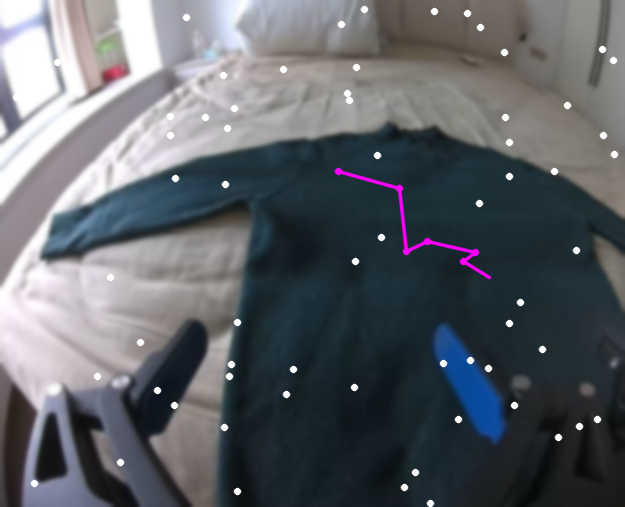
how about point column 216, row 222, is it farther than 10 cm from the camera Yes
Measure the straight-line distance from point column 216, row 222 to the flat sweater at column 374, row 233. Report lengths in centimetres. 19.3 cm
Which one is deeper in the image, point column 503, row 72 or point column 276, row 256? Point column 503, row 72
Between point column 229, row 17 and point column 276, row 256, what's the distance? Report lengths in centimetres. 211.9 cm
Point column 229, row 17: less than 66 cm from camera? No
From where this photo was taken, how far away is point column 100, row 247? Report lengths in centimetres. 31.3 cm
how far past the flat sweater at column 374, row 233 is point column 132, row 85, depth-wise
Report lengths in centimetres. 90.1 cm
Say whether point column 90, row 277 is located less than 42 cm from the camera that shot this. Yes
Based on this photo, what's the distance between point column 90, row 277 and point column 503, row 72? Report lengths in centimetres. 191.5 cm
